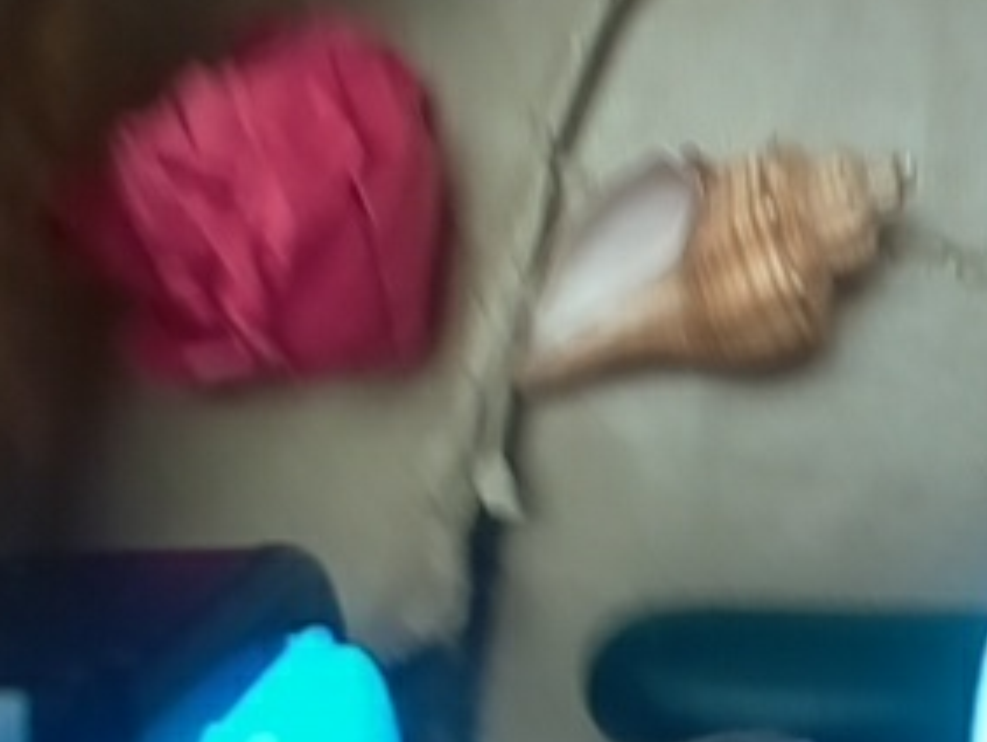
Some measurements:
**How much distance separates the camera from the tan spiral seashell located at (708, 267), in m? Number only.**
0.162

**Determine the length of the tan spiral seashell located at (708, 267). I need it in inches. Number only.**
2.0

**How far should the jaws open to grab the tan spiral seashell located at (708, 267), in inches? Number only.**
1.2

